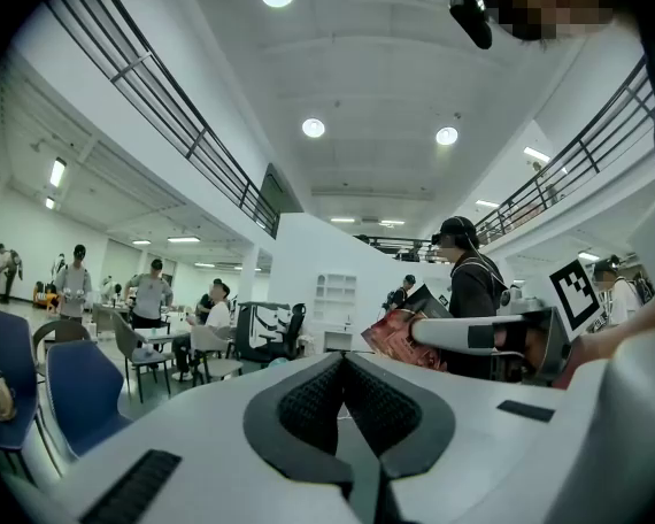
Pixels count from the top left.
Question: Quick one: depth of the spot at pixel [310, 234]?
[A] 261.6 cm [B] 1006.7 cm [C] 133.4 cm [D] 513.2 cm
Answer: [D]

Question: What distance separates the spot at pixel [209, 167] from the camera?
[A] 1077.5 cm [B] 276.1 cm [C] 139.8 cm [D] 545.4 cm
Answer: [B]

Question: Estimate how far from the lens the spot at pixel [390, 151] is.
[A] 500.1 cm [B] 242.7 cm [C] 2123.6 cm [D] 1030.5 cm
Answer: [A]

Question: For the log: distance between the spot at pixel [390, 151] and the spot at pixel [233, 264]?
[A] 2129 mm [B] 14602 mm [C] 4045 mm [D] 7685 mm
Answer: [D]

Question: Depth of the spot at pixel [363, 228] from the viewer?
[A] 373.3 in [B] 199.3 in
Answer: [A]

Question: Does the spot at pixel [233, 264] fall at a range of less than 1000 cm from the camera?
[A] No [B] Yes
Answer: [B]

